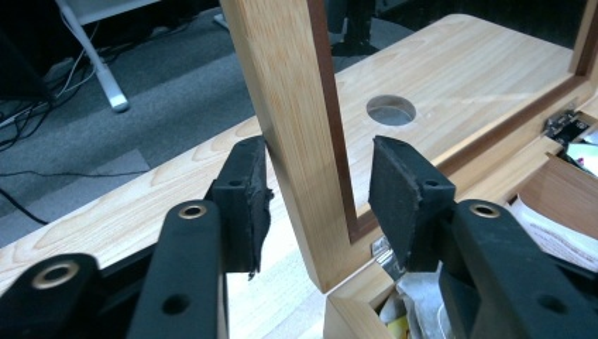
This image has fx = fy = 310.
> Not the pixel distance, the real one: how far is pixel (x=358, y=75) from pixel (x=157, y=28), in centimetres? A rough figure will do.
187
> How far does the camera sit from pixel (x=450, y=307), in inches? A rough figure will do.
3
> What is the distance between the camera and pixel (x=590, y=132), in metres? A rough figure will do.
0.19
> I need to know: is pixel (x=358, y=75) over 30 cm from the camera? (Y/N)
Y
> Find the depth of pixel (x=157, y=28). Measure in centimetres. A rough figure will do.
182
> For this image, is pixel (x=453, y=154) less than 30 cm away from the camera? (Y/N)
Y
